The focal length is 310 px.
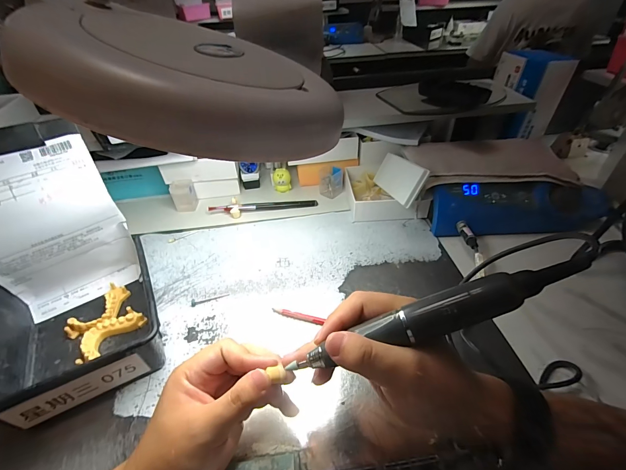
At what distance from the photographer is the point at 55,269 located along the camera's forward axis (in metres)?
0.388

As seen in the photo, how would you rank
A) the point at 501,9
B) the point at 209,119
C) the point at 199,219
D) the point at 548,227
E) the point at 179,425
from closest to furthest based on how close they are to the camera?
1. the point at 209,119
2. the point at 179,425
3. the point at 548,227
4. the point at 199,219
5. the point at 501,9

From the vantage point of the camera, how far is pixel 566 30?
4.019 feet

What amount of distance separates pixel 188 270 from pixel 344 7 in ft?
6.373

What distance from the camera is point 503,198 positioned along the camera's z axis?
0.468 metres

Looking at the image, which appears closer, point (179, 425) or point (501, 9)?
point (179, 425)

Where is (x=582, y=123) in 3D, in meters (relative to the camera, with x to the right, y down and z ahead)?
(0.521, -0.215, 0.599)

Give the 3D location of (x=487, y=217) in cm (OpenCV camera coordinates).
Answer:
(26.5, -2.6, 47.0)

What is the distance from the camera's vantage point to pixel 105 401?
0.314 metres

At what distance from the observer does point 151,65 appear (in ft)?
0.551

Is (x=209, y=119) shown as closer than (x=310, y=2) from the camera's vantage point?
Yes

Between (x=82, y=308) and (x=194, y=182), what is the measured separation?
0.266m

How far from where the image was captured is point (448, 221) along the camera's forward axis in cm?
47.1

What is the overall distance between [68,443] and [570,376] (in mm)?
494

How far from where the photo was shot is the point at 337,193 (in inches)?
23.13

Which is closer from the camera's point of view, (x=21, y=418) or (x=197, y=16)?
(x=21, y=418)

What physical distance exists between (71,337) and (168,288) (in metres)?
0.116

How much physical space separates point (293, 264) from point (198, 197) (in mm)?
256

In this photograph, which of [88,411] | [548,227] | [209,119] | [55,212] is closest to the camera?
[209,119]

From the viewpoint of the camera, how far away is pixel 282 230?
0.513 meters

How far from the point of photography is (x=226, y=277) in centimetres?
43.9

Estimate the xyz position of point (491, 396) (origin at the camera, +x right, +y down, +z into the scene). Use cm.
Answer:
(12.5, 11.4, 21.5)

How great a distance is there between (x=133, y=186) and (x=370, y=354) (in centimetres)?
58.0
